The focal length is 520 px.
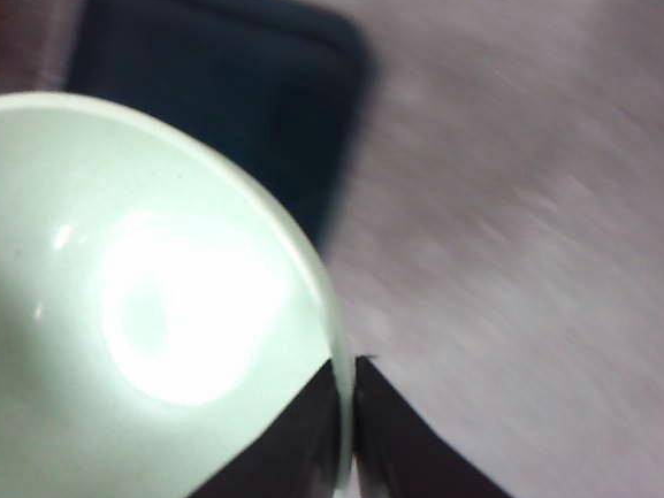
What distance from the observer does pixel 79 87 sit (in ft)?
0.922

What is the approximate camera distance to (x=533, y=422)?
243mm

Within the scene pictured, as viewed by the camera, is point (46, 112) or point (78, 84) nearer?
point (46, 112)

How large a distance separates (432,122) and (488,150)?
3.0 centimetres

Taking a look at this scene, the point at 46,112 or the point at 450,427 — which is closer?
the point at 46,112

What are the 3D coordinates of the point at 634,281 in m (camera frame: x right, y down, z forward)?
(0.137, 0.015, 0.233)

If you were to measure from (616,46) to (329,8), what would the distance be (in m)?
0.132

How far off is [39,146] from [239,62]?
0.152 m

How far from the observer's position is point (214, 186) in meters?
0.134

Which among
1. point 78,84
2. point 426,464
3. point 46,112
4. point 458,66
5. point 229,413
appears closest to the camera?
point 426,464

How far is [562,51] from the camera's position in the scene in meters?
0.236

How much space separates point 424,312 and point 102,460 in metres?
0.152

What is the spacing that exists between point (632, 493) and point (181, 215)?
0.235m

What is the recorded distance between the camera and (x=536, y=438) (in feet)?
0.798

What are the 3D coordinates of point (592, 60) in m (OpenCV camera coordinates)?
(0.117, -0.085, 0.234)

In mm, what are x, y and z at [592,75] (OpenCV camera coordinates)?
(118, -79, 234)

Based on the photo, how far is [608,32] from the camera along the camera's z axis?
0.232m

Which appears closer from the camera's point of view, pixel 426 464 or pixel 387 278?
pixel 426 464

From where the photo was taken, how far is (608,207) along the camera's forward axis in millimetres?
234

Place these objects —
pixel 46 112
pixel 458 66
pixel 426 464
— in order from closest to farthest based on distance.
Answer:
pixel 426 464 < pixel 46 112 < pixel 458 66

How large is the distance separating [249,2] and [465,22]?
0.346ft

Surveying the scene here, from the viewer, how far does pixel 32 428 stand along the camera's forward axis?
0.152 metres

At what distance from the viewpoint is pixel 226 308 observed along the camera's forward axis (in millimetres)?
151
